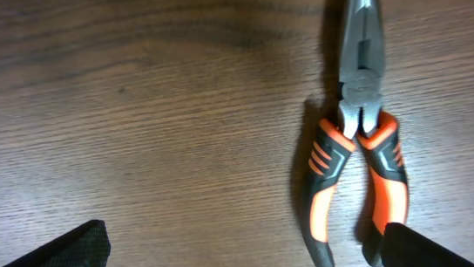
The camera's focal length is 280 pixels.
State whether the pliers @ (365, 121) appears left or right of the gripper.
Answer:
right
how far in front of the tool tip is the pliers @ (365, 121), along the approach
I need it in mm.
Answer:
42
